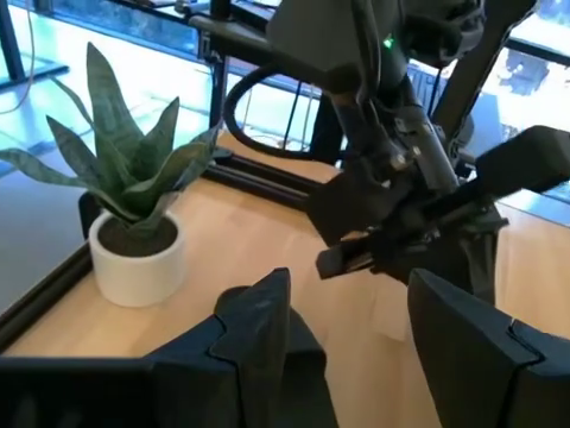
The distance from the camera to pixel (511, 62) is 2.775 meters.
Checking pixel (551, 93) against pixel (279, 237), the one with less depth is pixel (279, 237).
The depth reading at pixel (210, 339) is 0.066 meters.
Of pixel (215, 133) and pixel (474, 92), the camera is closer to pixel (215, 133).
